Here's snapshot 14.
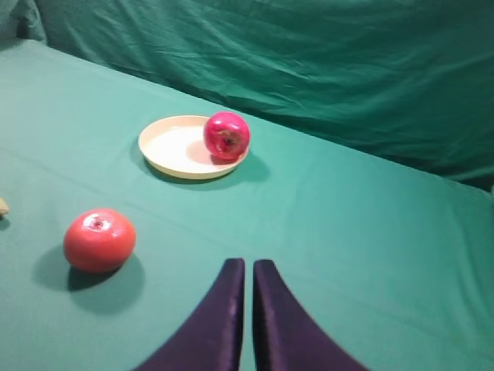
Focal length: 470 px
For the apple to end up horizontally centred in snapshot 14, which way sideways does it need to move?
right

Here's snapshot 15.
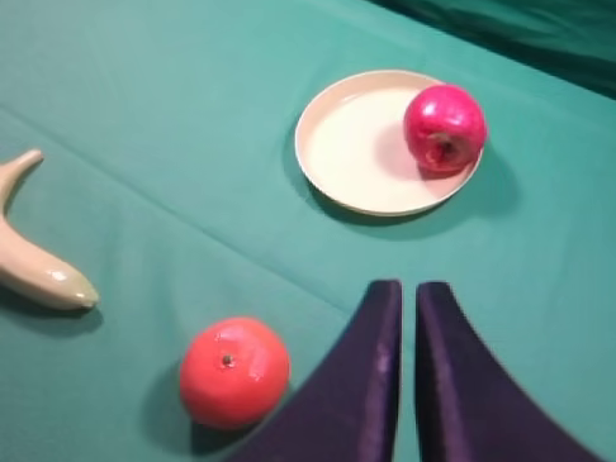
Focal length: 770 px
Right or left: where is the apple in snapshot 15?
right

